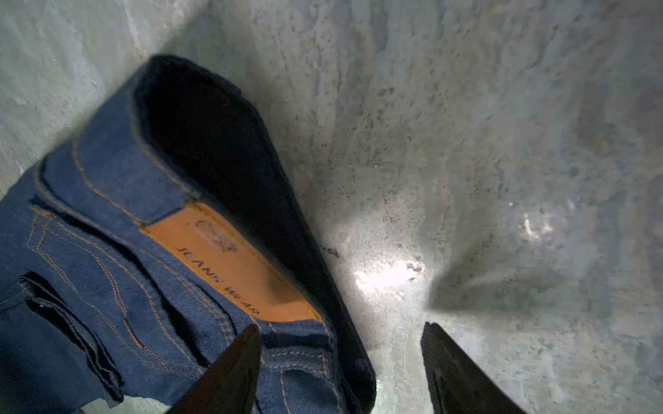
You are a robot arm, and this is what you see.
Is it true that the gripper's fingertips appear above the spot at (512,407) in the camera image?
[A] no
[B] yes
B
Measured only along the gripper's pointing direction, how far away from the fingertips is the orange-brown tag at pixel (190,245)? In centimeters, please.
1.1 cm
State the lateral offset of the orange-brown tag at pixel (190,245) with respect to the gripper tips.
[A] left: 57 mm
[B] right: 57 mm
A
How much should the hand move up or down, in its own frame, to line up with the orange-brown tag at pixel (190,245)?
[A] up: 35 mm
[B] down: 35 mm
A
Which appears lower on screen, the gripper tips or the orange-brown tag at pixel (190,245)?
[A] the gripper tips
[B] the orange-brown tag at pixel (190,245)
A
